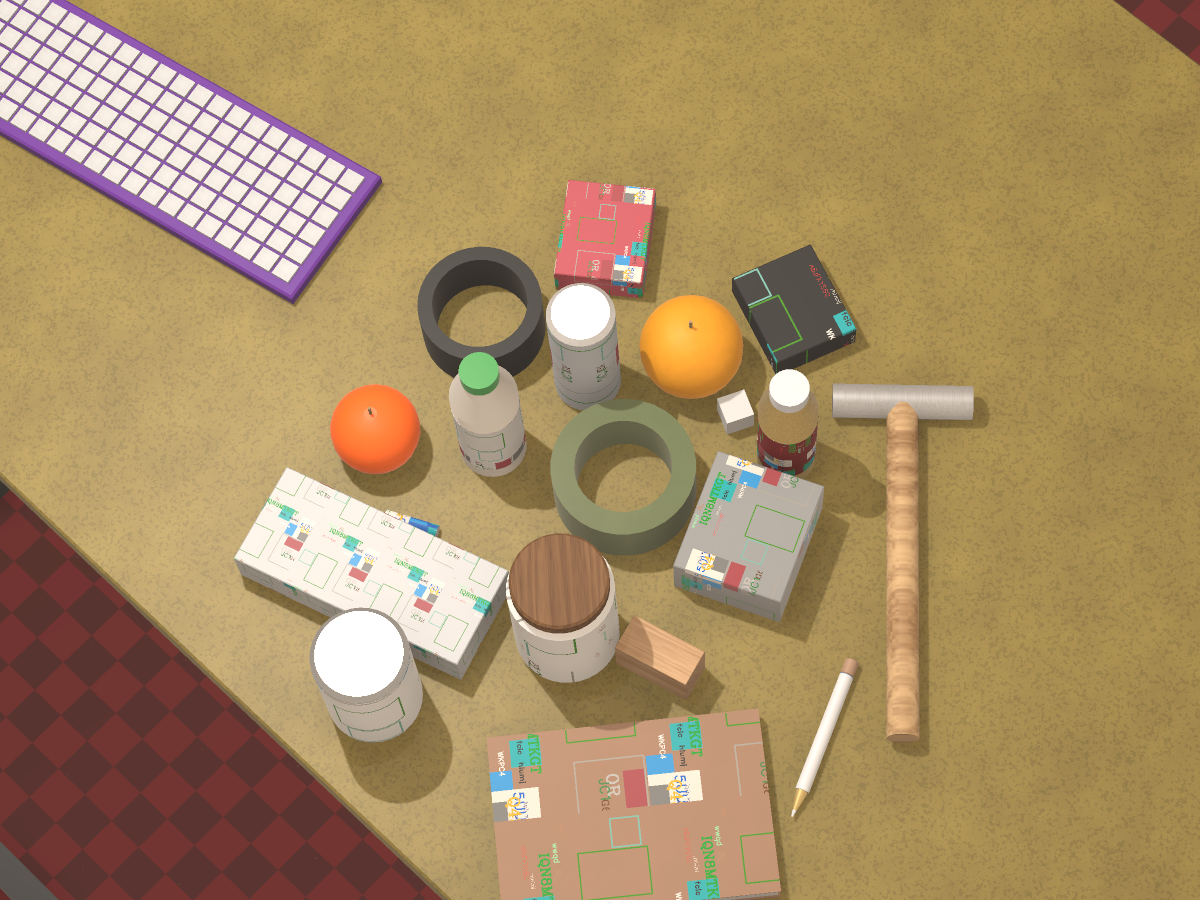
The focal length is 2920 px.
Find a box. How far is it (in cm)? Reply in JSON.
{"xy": [373, 569], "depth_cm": 224.7}
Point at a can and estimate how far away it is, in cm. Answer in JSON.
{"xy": [366, 674], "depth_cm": 214.1}
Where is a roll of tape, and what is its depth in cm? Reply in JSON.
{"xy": [609, 432], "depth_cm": 229.3}
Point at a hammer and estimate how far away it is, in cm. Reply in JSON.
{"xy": [902, 525], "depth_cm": 225.8}
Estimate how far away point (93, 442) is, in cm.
233.8
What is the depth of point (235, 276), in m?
2.388
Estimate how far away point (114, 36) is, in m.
2.461
